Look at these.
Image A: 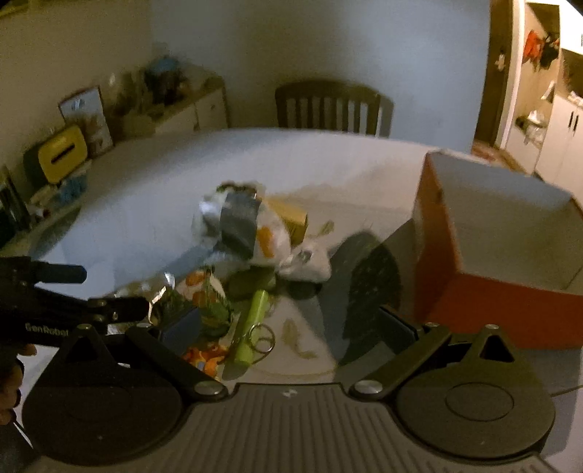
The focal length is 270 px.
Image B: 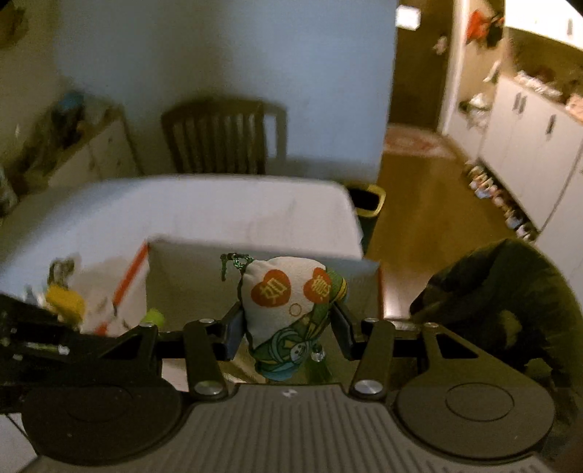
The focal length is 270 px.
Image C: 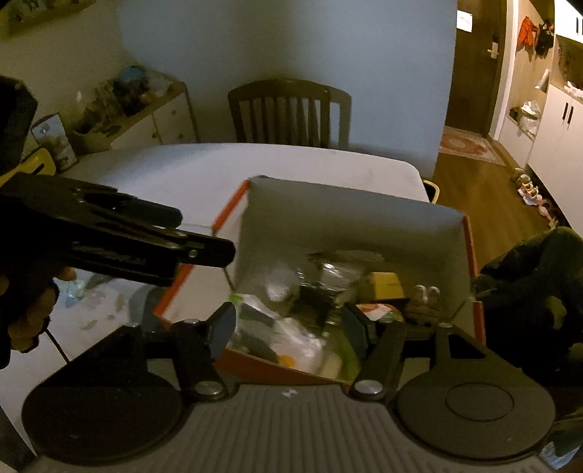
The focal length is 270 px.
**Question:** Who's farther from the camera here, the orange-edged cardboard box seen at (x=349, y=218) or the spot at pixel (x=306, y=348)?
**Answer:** orange-edged cardboard box seen at (x=349, y=218)

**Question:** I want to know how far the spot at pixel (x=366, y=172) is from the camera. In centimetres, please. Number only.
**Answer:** 51.6

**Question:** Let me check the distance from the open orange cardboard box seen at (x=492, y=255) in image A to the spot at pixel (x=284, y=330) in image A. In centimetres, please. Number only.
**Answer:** 30.5

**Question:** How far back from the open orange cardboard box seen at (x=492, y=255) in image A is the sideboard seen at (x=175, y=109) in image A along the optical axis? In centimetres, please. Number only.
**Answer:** 56.8

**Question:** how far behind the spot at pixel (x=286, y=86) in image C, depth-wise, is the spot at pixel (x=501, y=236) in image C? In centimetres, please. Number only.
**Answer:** 35.4

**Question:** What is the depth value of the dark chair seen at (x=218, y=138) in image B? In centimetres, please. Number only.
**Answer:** 110.9

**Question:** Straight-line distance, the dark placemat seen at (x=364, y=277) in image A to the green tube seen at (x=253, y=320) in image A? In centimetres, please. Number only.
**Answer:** 13.6

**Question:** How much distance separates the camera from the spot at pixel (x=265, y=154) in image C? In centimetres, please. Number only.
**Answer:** 59.0

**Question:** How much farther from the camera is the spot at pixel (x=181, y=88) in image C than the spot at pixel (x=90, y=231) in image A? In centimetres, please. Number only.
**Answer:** 73.0

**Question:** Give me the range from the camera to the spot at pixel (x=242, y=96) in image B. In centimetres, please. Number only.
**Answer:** 103.2

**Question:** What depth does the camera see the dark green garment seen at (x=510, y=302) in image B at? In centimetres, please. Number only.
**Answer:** 39.7

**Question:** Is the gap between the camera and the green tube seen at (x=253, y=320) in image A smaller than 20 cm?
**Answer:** No

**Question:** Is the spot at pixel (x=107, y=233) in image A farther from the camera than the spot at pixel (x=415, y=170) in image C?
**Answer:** No

